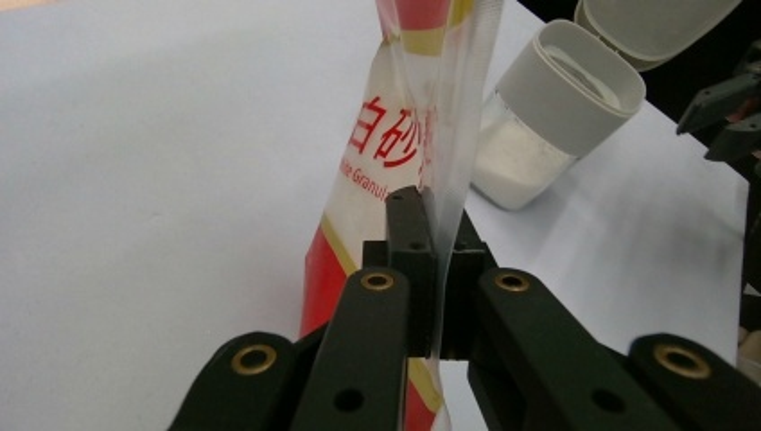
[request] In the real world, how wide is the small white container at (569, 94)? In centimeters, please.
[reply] 6.8 centimeters
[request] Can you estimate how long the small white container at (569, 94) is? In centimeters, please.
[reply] 12.2 centimeters
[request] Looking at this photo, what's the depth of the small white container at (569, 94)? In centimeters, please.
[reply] 21.0 centimeters
